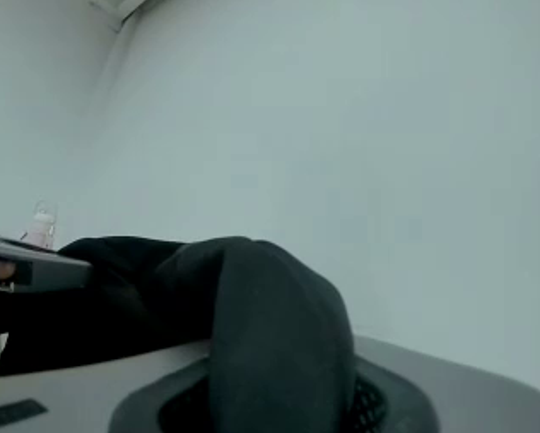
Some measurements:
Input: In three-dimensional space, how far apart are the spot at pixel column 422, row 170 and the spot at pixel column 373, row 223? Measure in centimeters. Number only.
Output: 14.9
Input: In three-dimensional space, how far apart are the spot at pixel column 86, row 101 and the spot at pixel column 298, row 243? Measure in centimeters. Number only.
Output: 170.3
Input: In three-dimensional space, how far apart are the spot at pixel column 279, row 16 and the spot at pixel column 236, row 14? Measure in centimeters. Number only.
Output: 25.6
